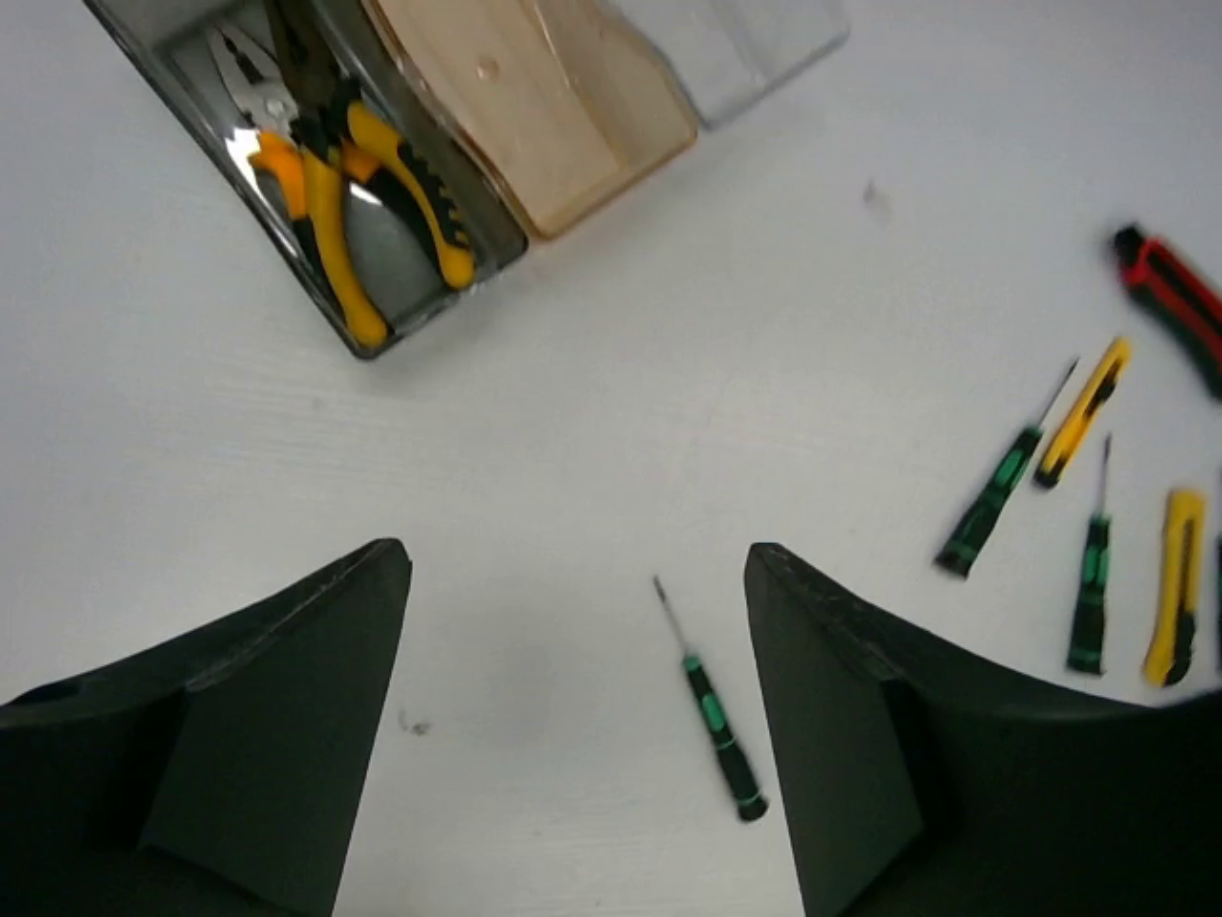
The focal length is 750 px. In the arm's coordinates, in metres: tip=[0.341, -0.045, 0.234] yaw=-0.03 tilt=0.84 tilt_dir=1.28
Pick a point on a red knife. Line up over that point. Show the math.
Red knife: at (1171, 287)
Where the gripper would land: (467, 470)
Offset right in the image ≈ 0.392 m
Offset up in the image ≈ 0.101 m
Image right, in the arm's axes = (cos(yaw), sin(yaw)) = (cos(-0.03), sin(-0.03)) = (1.000, -0.030)
Image up, in the arm's axes = (-sin(yaw), cos(yaw)) = (0.030, 1.000)
Move = offset right · image right + offset up · image up = 0.392 · (1.000, -0.030) + 0.101 · (0.030, 1.000) = (0.395, 0.089) m
Target = tip + move = (0.341, -0.045) + (0.395, 0.089) = (0.736, 0.044) m
Length of the move = √(0.395² + 0.089²) = 0.405 m
Lined up already (within 0.02 m)? 0.405 ≥ 0.02, so no
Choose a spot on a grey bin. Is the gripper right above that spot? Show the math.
Grey bin: at (371, 344)
Where the gripper would land: (467, 470)
Offset right in the image ≈ -0.042 m
Offset up in the image ≈ 0.053 m
Image right, in the arm's axes = (cos(yaw), sin(yaw)) = (cos(-0.03), sin(-0.03)) = (1.000, -0.030)
Image up, in the arm's axes = (-sin(yaw), cos(yaw)) = (0.030, 1.000)
Move = offset right · image right + offset up · image up = -0.042 · (1.000, -0.030) + 0.053 · (0.030, 1.000) = (-0.040, 0.054) m
Target = tip + move = (0.341, -0.045) + (-0.040, 0.054) = (0.301, 0.009) m
Length of the move = √((-0.040)² + 0.054²) = 0.067 m
Lined up (within 0.02 m)? 0.067 ≥ 0.02, so no
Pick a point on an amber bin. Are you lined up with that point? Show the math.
Amber bin: at (554, 115)
Where the gripper would land: (467, 470)
Offset right in the image ≈ 0.038 m
Offset up in the image ≈ 0.160 m
Image right, in the arm's axes = (cos(yaw), sin(yaw)) = (cos(-0.03), sin(-0.03)) = (1.000, -0.030)
Image up, in the arm's axes = (-sin(yaw), cos(yaw)) = (0.030, 1.000)
Move = offset right · image right + offset up · image up = 0.038 · (1.000, -0.030) + 0.160 · (0.030, 1.000) = (0.043, 0.159) m
Target = tip + move = (0.341, -0.045) + (0.043, 0.159) = (0.384, 0.114) m
Length of the move = √(0.043² + 0.159²) = 0.165 m
Lined up (within 0.02 m)? 0.165 ≥ 0.02, so no
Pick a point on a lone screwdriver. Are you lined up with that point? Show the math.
Lone screwdriver: at (711, 709)
Where the gripper would land: (467, 470)
Offset right in the image ≈ 0.124 m
Offset up in the image ≈ -0.126 m
Image right, in the arm's axes = (cos(yaw), sin(yaw)) = (cos(-0.03), sin(-0.03)) = (1.000, -0.030)
Image up, in the arm's axes = (-sin(yaw), cos(yaw)) = (0.030, 1.000)
Move = offset right · image right + offset up · image up = 0.124 · (1.000, -0.030) + (-0.126) · (0.030, 1.000) = (0.120, -0.130) m
Target = tip + move = (0.341, -0.045) + (0.120, -0.130) = (0.461, -0.175) m
Length of the move = √(0.120² + (-0.130)²) = 0.177 m
Lined up (within 0.02 m)? 0.177 ≥ 0.02, so no
